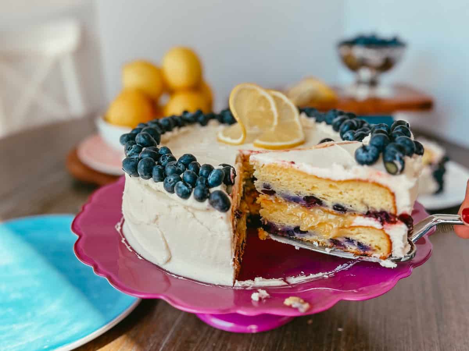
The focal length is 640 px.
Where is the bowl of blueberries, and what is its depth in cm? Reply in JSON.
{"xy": [370, 56], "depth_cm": 93.4}
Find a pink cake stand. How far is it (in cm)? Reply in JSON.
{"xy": [255, 264], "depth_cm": 51.6}
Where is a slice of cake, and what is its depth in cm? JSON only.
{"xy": [337, 199], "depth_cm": 50.9}
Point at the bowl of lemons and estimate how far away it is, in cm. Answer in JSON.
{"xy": [156, 93], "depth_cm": 82.2}
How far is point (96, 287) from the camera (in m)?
0.536
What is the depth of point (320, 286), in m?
0.470
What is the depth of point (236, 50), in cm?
125.3
